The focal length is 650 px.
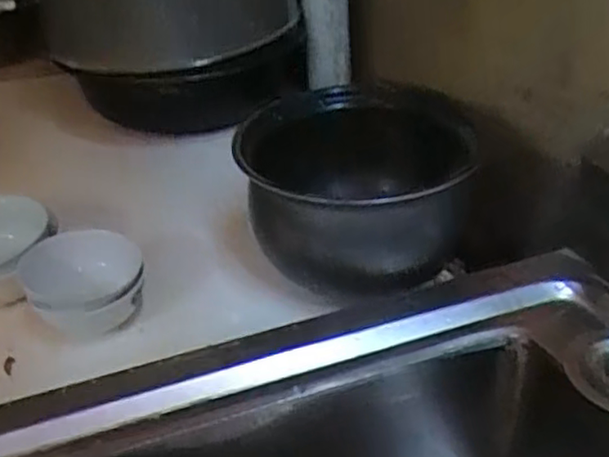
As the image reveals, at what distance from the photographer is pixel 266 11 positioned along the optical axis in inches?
39.61

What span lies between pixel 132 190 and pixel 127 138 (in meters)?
0.100

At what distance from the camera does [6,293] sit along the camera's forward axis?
0.651 m

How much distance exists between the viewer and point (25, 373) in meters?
0.602

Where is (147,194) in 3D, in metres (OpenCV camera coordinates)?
(-0.262, -0.057, 1.079)

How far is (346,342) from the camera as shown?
532mm

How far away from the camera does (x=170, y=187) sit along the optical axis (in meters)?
1.058

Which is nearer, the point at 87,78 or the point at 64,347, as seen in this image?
the point at 64,347

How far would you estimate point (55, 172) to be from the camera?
114.9cm

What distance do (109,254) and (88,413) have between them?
20.3cm

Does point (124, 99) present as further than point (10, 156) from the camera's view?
No

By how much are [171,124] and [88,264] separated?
39.0 cm

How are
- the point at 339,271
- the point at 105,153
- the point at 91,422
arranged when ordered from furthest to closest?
the point at 105,153, the point at 339,271, the point at 91,422

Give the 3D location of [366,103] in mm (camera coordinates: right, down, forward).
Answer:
(64, -130, 683)

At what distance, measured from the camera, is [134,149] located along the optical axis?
1033mm

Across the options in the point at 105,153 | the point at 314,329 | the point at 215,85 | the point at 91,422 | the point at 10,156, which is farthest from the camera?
the point at 10,156

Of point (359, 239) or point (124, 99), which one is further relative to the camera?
point (124, 99)

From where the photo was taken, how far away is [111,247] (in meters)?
0.652

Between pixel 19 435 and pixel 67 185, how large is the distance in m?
0.737

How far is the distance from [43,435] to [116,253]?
0.215m

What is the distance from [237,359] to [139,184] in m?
0.618

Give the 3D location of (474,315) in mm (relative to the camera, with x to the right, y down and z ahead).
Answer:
(141, 73, 552)

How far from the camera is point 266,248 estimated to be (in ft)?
2.144
